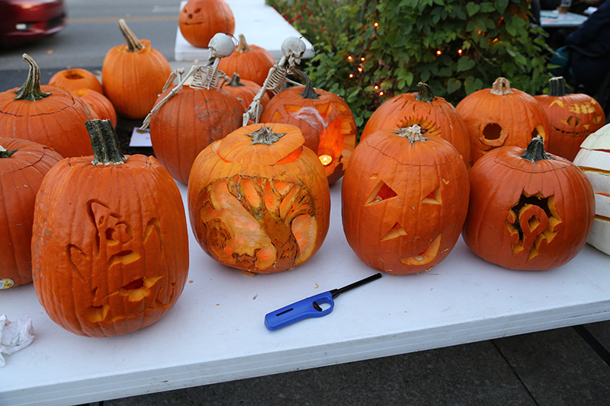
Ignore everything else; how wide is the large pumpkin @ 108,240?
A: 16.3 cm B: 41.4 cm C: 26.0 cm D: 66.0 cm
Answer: C
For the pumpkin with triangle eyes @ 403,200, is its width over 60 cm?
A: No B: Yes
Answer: A
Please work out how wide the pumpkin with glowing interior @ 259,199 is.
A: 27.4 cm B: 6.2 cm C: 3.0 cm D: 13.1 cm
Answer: A
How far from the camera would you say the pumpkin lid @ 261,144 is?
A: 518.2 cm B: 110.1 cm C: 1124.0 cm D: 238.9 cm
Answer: B
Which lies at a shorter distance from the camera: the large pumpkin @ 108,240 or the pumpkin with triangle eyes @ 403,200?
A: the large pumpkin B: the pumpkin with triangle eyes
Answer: A
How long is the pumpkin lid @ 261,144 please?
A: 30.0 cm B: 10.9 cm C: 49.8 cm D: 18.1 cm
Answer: D
